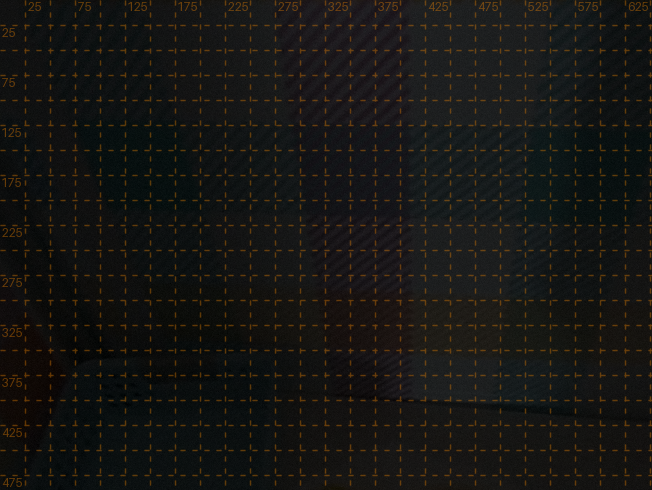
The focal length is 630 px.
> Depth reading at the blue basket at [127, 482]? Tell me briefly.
Its depth is about 24.7 in.
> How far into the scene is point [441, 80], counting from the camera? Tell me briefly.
Depth: 16.7 in.
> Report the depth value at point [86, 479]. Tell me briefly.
It's about 24.9 in away.
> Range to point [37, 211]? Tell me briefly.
It's roughly 22.3 in from the lens.
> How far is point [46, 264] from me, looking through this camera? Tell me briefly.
Roughly 23.3 in.
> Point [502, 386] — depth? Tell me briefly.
24.9 in or so.
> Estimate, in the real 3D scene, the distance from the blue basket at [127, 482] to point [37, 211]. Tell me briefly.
It's about 10.9 in.
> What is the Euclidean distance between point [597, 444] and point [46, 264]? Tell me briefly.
Best guess: 22.2 in.
